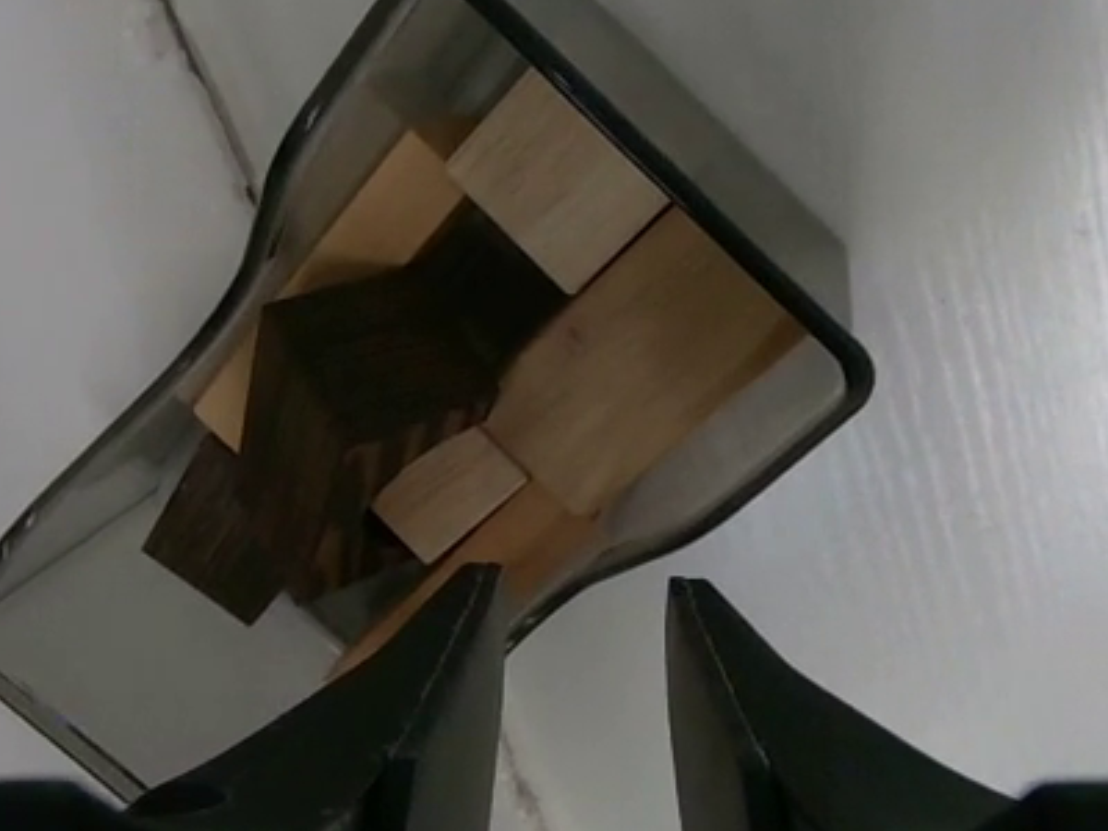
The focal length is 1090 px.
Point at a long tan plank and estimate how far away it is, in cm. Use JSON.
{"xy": [671, 331], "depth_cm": 17.6}
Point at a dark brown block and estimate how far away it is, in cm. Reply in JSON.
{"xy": [203, 535], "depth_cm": 22.8}
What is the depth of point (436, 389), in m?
0.177
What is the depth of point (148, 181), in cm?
22.9
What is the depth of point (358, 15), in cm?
20.4
